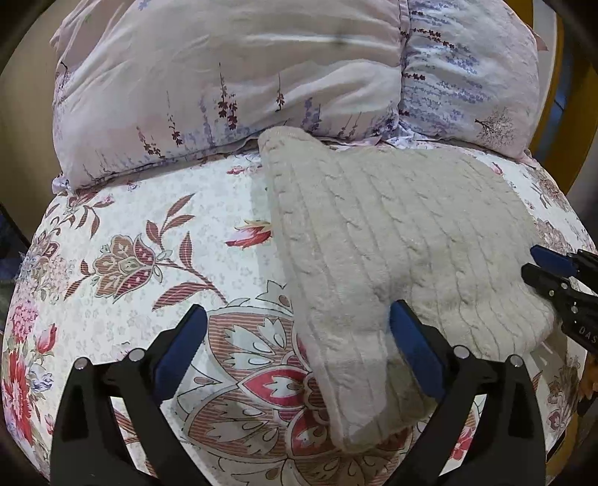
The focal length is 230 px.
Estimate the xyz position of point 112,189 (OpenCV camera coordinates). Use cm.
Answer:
(-25.2, -7.5, 23.2)

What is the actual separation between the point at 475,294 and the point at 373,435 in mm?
89

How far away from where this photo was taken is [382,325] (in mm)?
95

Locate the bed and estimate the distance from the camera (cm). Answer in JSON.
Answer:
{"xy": [142, 269], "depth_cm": 16.1}

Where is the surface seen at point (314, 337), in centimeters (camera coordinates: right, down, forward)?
(0.7, 3.9, 9.3)

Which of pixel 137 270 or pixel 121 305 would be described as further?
pixel 137 270

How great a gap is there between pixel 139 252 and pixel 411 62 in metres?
0.43

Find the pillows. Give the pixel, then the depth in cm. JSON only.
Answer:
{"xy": [262, 75], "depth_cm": 18.8}

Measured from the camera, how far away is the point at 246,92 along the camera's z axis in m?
0.20

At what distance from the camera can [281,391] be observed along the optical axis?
11.1 centimetres

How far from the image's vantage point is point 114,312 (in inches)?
5.27

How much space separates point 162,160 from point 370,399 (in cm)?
31.5

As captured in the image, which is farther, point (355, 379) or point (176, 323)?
point (176, 323)

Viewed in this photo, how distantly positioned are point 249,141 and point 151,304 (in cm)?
21.7

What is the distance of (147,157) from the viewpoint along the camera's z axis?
22.7 centimetres

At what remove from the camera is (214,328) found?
0.14 metres

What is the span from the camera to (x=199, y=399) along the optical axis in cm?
10.5

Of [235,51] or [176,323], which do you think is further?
[235,51]

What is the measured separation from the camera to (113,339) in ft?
0.40

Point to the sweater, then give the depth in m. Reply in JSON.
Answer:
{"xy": [392, 232], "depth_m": 0.114}
